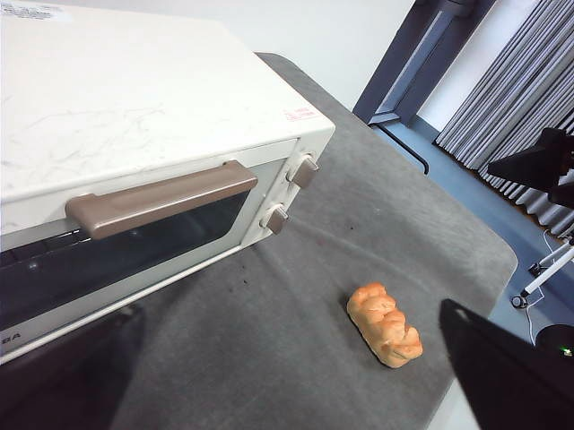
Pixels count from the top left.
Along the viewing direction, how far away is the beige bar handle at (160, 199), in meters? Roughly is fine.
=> 0.26 m
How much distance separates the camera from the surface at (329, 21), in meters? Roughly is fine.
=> 1.19 m
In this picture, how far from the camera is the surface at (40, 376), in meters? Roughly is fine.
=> 0.08 m
